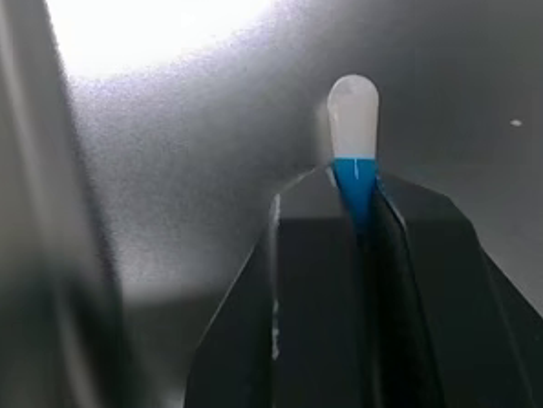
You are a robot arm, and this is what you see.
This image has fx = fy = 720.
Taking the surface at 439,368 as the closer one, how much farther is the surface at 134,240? 4.5 cm.
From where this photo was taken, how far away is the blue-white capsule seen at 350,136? 10.7 cm.
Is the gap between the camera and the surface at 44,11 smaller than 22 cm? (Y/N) Y.
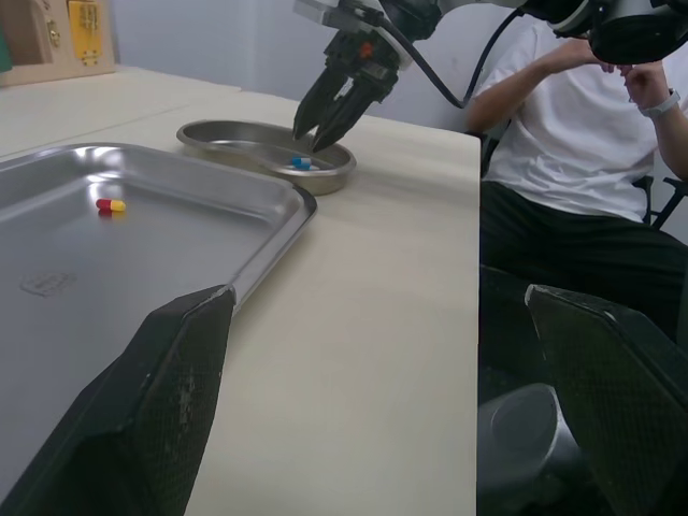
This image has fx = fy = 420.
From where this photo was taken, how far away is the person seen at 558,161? 107.0 cm.
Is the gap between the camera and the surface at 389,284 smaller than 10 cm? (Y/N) N.
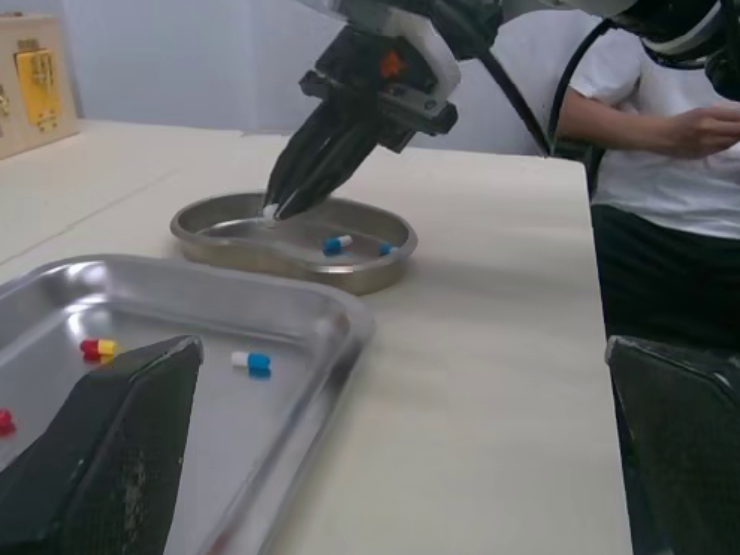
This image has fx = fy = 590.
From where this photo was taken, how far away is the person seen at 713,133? 100.0 cm.
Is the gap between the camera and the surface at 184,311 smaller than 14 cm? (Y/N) N.
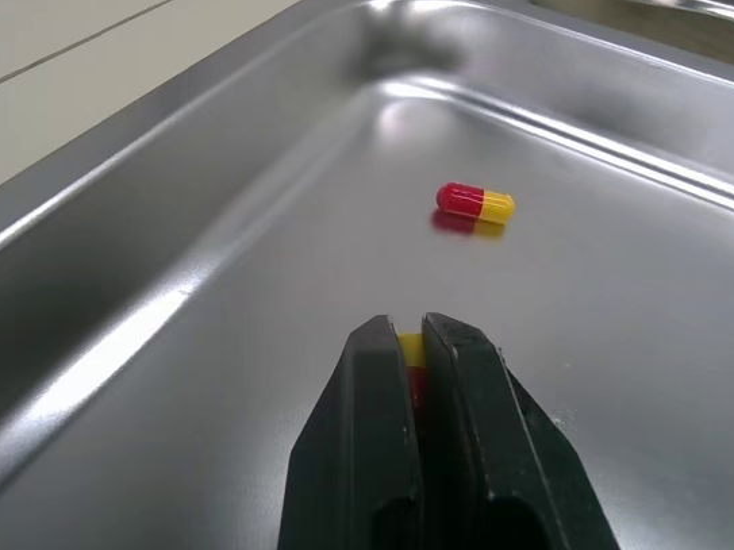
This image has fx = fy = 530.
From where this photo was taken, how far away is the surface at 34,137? 13.7 cm.
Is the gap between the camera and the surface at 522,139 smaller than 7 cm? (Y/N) N.
